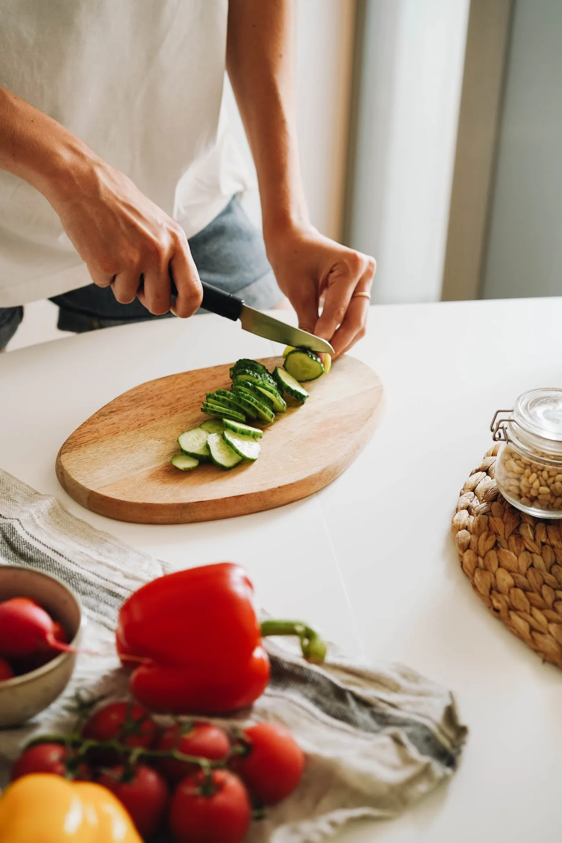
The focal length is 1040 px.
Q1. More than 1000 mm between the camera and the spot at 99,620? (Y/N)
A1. N

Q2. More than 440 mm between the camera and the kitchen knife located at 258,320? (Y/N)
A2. Y

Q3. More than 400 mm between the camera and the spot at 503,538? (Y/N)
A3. Y

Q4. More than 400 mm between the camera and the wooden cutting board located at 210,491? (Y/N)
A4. Y

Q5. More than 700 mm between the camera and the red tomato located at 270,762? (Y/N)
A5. N

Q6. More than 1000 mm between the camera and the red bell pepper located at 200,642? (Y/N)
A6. N

